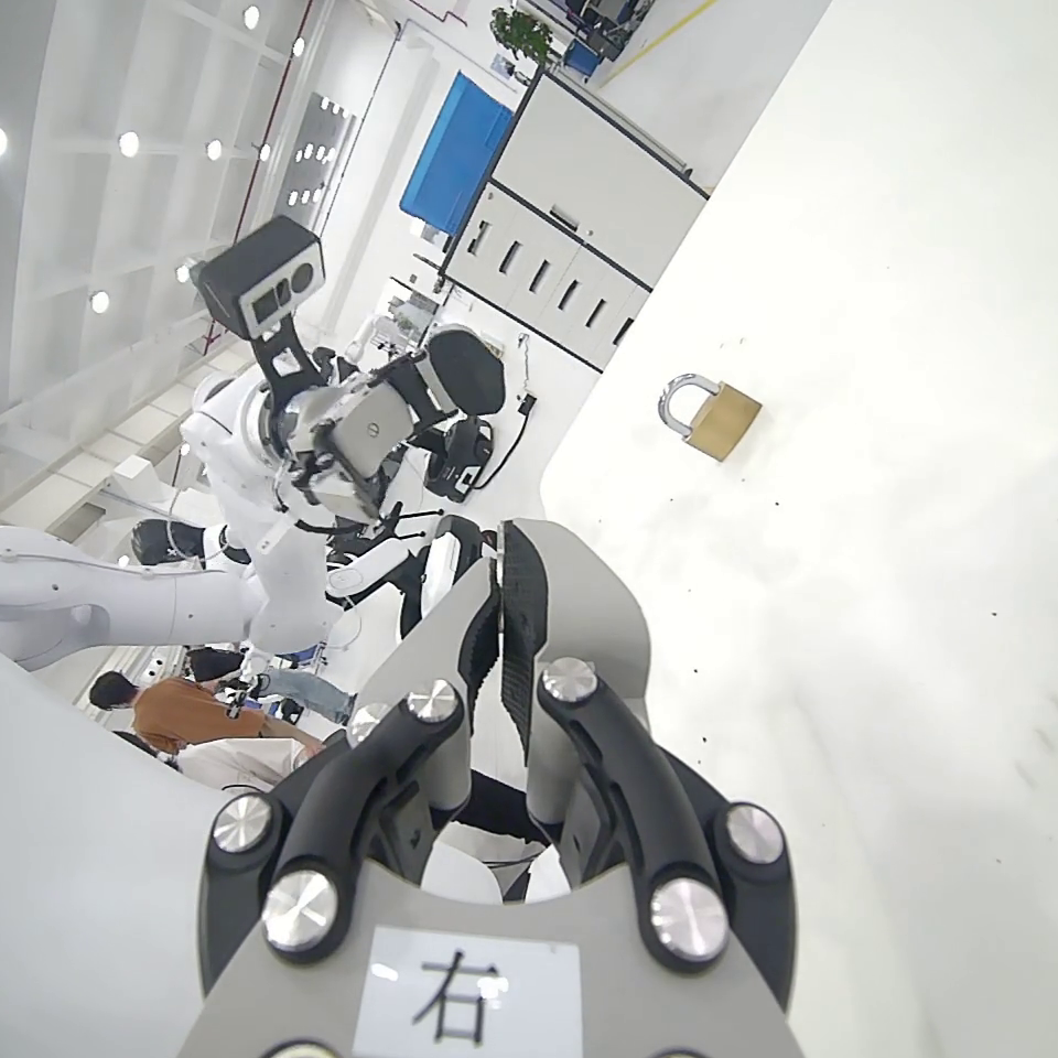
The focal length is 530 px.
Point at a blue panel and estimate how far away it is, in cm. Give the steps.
Position in the image: (455, 165)
Edges: (426, 142), (485, 170)
Apparent size = √((485 - 426)² + (170 - 142)²) = 65 px
Actual size ≈ 21.3 cm
Depth = focal length × actual size / apparent size = 530 × 21.3 / 65 = 173.7 cm
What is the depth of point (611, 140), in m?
1.758
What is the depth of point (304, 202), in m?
5.159
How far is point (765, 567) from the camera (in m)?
0.282
